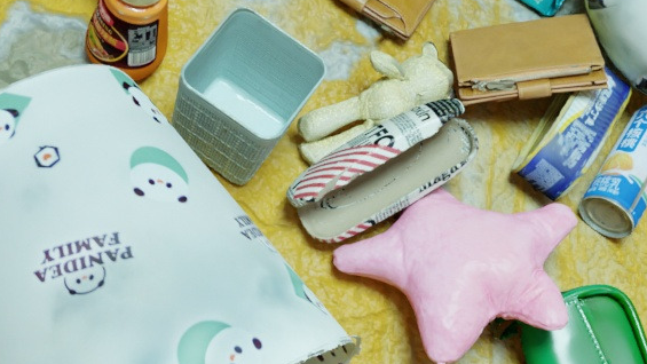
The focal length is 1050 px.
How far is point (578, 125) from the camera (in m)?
0.933
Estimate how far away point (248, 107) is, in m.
0.798
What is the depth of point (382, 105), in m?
0.883
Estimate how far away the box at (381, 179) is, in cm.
86.8
